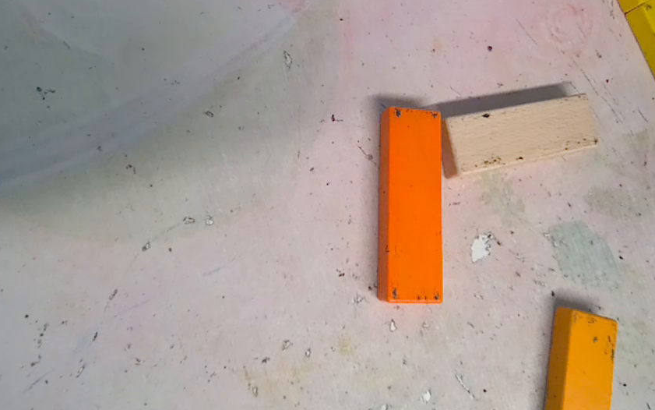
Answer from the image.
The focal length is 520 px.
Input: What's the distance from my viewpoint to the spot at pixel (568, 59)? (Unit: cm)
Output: approximately 29.4 centimeters
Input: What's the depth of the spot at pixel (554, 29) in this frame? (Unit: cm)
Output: approximately 29.2 centimeters
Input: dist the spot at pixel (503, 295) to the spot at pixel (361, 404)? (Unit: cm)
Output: approximately 8.8 centimeters
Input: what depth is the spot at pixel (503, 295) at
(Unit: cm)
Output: approximately 27.6 centimeters
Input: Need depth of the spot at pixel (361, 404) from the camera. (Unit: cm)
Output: approximately 25.8 centimeters
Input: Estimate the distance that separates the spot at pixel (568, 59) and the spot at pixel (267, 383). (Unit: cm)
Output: approximately 23.1 centimeters
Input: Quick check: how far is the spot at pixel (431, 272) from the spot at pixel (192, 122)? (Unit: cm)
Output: approximately 13.1 centimeters
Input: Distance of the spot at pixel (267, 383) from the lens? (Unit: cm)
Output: approximately 25.0 centimeters
